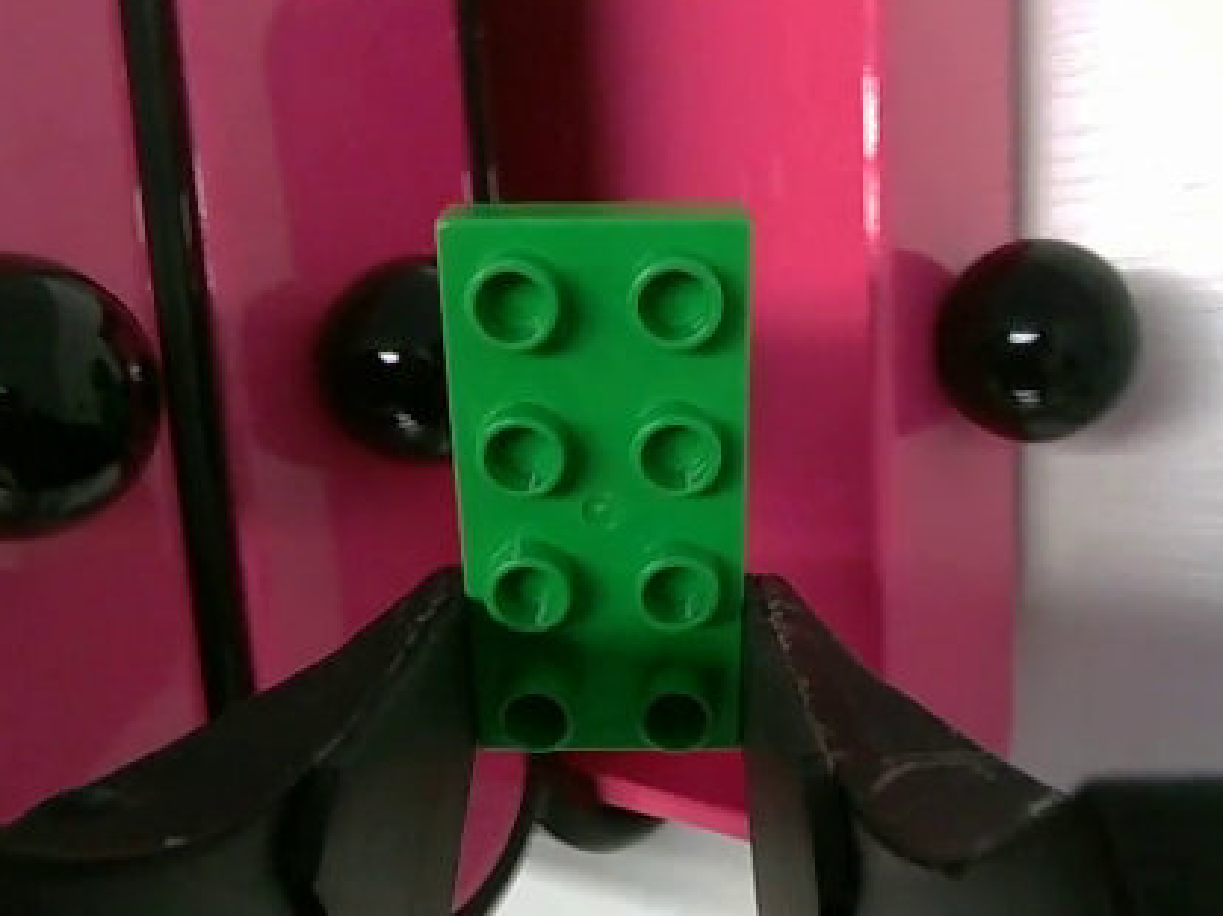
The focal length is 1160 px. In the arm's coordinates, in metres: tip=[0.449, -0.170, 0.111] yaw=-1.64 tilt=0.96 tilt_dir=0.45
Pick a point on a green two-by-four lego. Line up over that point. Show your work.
Green two-by-four lego: at (595, 471)
Where the gripper would land: (609, 596)
Offset right in the picture ≈ 0.014 m
Offset up in the picture ≈ 0.019 m
Picture right, in the arm's axes = (cos(yaw), sin(yaw)) = (cos(-1.64), sin(-1.64)) = (-0.069, -0.998)
Picture up, in the arm's axes = (-sin(yaw), cos(yaw)) = (0.998, -0.069)
Move = offset right × picture right + offset up × picture up = 0.014 × (-0.069, -0.998) + 0.019 × (0.998, -0.069) = (0.018, -0.015) m
Target = tip + move = (0.449, -0.170) + (0.018, -0.015) = (0.467, -0.185) m
Distance to move = √(0.018² + (-0.015)²) = 0.023 m
Lined up already (within 0.02 m)? 0.023 ≥ 0.02, so no
